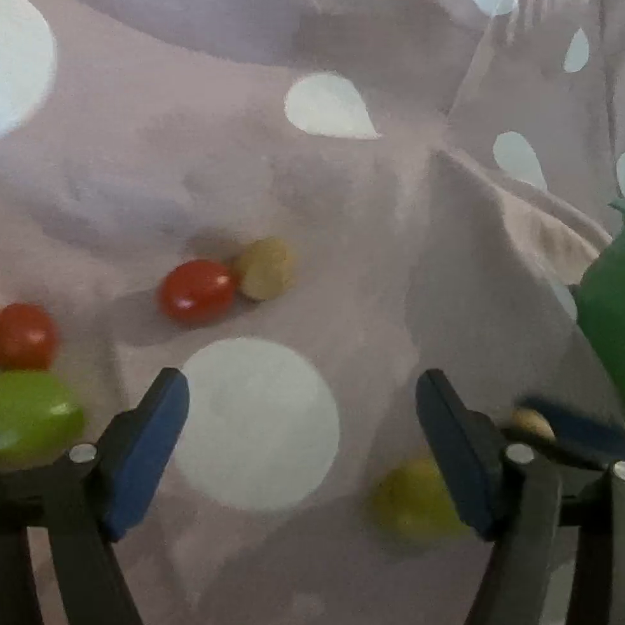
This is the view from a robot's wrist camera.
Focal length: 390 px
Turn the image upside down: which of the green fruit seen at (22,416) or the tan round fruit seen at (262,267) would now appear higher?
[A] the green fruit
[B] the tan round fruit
A
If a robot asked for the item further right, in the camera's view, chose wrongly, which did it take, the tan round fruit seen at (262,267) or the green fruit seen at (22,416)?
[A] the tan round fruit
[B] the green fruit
B
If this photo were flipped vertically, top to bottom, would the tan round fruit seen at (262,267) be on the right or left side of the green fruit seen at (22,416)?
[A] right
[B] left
A
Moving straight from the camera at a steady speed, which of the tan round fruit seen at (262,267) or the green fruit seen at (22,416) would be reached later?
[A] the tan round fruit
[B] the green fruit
A
